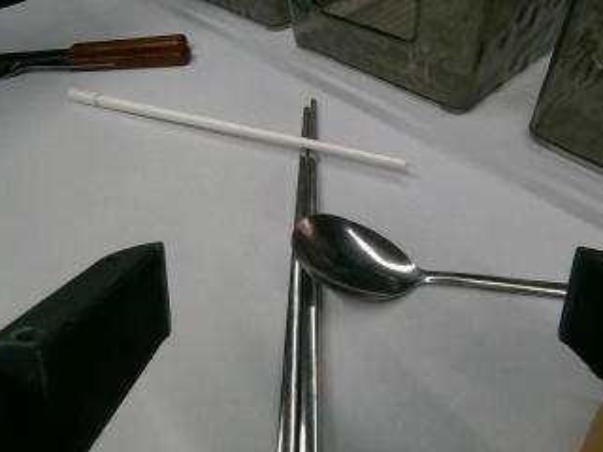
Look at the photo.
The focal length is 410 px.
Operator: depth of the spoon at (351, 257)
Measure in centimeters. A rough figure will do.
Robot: 15 centimeters or so.
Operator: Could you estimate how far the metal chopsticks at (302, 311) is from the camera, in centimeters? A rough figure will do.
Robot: Estimated at 16 centimeters.
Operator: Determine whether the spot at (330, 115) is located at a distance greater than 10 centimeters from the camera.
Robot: yes
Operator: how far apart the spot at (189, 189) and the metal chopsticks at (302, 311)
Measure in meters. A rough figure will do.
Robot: I get 0.10 meters.
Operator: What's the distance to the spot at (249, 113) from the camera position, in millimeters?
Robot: Roughly 253 millimeters.
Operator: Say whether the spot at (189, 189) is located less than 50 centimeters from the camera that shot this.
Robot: yes
